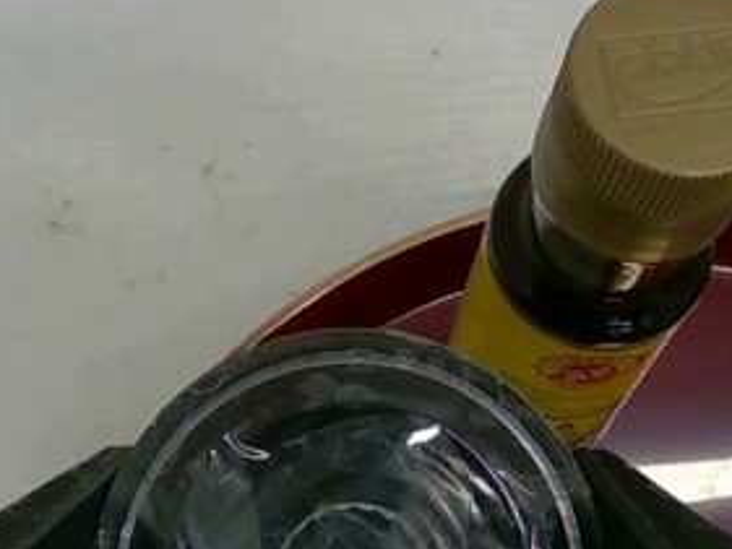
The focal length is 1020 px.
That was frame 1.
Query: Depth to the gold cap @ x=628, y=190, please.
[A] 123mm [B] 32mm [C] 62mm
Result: A
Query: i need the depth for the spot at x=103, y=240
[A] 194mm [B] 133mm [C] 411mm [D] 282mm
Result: D
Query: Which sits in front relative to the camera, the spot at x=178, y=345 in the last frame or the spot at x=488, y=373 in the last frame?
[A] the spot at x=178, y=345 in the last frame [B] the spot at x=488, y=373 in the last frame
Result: B
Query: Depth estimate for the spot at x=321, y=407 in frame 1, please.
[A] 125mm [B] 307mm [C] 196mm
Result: A
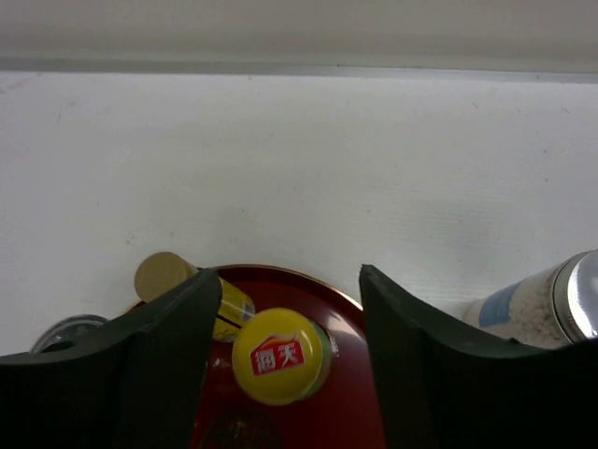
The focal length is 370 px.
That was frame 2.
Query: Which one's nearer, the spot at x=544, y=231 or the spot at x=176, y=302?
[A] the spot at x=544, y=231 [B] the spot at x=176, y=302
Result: B
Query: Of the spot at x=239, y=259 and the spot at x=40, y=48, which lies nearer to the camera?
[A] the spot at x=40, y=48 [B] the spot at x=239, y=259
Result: B
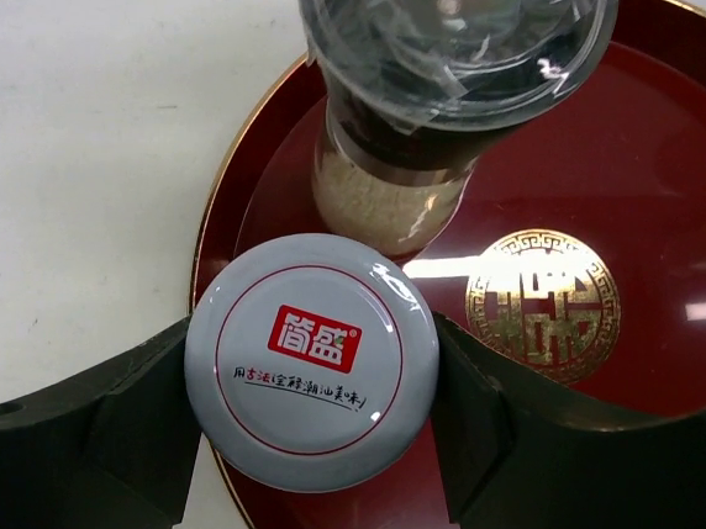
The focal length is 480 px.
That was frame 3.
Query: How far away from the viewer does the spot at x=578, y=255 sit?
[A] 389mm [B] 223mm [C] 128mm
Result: B
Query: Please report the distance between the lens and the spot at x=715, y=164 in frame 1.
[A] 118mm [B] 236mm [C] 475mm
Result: A
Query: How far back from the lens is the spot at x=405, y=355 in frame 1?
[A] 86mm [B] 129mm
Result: B
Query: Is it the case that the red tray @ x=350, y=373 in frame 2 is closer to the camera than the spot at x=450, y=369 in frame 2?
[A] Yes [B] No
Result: B
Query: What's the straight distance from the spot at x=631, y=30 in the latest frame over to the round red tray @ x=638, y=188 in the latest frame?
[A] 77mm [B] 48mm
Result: A
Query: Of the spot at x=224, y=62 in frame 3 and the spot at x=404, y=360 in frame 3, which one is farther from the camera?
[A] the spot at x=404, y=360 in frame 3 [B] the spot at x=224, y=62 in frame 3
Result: B
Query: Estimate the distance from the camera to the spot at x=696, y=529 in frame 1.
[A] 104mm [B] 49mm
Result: A
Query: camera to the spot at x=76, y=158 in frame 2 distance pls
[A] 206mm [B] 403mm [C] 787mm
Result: B
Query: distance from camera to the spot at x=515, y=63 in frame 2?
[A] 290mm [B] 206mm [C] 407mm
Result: C
